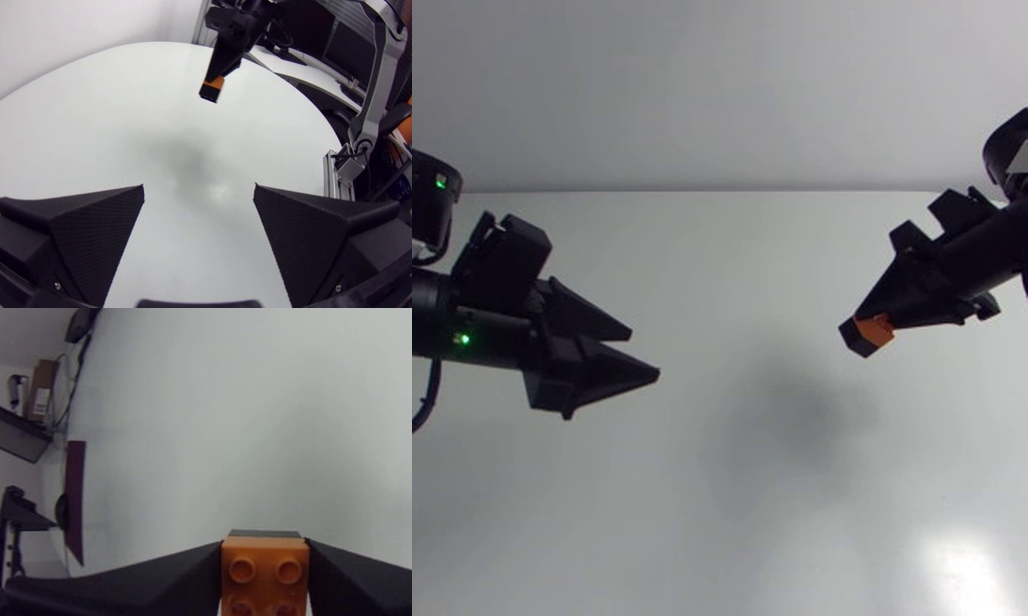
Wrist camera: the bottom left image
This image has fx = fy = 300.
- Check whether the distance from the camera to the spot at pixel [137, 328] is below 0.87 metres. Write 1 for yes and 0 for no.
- 1
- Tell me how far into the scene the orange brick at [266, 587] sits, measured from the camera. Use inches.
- 3.8 inches
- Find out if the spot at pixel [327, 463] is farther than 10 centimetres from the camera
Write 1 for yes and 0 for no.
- 1
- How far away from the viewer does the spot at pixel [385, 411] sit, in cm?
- 19.4 centimetres
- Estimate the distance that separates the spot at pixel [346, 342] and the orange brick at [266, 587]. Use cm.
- 21.8 centimetres
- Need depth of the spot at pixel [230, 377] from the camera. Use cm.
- 33.3 centimetres
